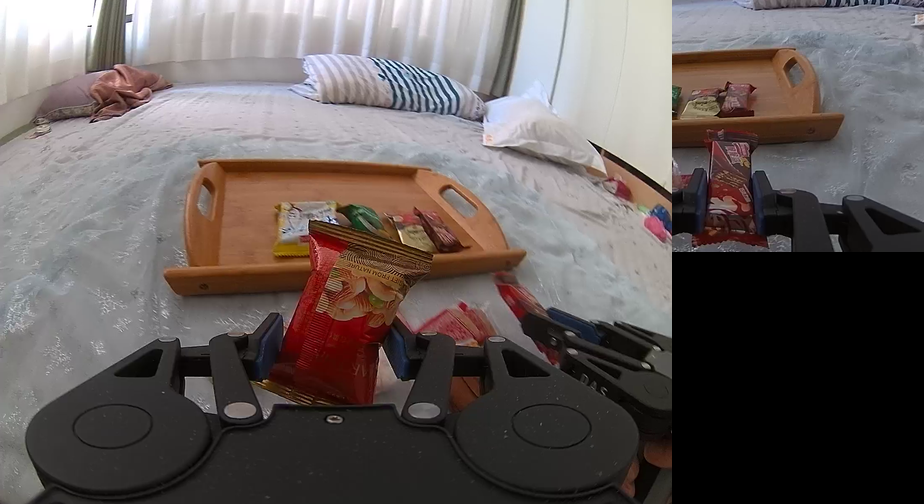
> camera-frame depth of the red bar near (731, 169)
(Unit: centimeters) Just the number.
13.9
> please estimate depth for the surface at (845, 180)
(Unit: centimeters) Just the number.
22.5
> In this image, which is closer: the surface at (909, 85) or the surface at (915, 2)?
surface at (909, 85)
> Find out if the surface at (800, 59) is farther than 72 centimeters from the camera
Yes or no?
No
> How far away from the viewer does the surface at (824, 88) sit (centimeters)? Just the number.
36.4
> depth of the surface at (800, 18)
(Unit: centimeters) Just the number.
95.1
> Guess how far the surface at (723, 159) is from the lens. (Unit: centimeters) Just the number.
14.4
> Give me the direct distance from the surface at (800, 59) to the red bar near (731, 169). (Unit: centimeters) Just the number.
26.3
